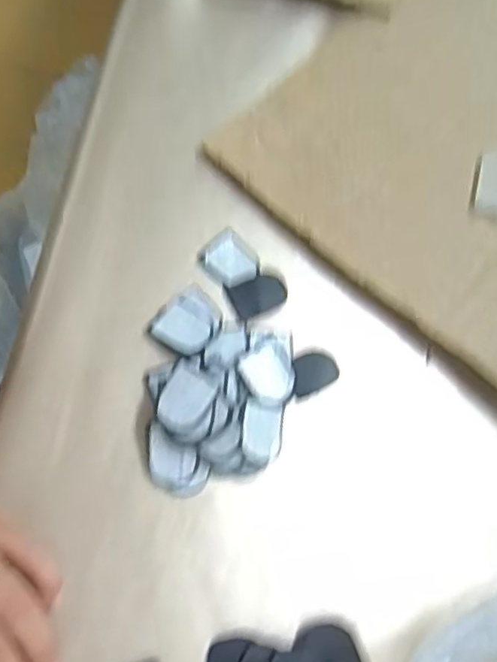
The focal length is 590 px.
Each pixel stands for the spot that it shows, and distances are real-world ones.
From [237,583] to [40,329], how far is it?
0.180m

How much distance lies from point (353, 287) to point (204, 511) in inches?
6.22

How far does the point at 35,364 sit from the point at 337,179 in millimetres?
218

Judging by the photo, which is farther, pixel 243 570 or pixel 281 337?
pixel 281 337

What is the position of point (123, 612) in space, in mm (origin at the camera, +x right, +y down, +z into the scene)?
(-62, 141, 282)

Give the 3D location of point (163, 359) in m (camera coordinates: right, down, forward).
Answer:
(-0.048, 0.016, 0.332)

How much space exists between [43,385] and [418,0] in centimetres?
37.0

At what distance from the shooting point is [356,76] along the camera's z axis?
16.58 inches

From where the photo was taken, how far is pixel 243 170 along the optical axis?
0.373 metres

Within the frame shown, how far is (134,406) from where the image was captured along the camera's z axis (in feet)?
1.053

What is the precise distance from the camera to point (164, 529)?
300mm

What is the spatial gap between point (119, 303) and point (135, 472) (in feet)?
0.331

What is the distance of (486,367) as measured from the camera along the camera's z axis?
1.131 feet

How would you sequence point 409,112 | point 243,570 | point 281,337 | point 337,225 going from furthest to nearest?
point 409,112 → point 337,225 → point 281,337 → point 243,570

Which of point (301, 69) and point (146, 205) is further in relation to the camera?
point (301, 69)

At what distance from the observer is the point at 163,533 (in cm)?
29.9

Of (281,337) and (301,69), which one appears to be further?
(301,69)

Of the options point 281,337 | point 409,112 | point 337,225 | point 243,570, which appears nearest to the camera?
point 243,570

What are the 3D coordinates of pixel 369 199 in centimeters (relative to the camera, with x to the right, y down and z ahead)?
(7.5, -8.2, 38.5)

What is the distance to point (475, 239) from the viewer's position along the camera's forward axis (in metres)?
0.378

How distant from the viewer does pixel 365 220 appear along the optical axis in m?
0.380

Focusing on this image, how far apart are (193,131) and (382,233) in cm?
13.8

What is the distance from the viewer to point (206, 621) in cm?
28.6
